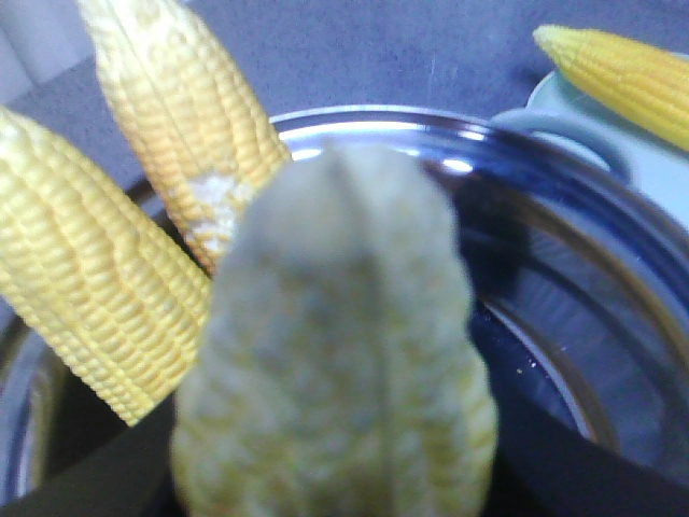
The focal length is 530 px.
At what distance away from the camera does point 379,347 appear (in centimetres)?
6.6

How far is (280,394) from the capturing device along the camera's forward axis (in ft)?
0.20

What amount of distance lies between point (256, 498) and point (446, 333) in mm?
31

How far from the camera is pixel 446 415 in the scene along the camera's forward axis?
0.07 meters

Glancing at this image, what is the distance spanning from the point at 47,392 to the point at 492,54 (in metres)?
0.44

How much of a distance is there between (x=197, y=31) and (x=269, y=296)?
0.12 m

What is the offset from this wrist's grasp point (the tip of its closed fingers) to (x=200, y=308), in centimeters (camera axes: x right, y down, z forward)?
(-4.1, -0.7, 4.8)

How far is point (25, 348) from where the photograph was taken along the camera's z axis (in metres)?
0.17

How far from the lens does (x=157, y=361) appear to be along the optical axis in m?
0.16

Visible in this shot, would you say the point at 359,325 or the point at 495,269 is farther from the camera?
the point at 495,269

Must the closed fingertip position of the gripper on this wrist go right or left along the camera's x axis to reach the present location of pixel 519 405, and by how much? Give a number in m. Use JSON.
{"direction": "right", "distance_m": 0.029}

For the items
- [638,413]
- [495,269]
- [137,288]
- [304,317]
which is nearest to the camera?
[304,317]

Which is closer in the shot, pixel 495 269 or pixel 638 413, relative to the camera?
pixel 638 413

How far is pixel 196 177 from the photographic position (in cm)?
17.0

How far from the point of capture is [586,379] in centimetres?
22.1

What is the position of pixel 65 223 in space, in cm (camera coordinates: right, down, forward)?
(-7.0, -0.3, 14.2)

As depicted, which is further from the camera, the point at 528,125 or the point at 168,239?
the point at 528,125

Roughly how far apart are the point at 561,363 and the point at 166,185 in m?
0.18

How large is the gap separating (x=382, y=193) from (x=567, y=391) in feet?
0.66

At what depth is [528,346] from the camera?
0.801ft

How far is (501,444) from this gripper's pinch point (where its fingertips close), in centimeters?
5.2

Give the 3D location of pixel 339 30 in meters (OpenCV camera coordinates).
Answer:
(0.008, -0.198, 0.516)

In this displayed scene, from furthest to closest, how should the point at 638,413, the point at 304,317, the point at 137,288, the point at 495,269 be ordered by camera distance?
the point at 495,269
the point at 638,413
the point at 137,288
the point at 304,317

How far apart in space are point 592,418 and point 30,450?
0.20m

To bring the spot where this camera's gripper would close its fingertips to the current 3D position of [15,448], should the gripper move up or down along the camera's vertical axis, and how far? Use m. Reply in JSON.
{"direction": "down", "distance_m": 0.033}

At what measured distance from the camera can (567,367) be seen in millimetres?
229

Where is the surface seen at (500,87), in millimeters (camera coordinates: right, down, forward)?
(142, -125, 452)
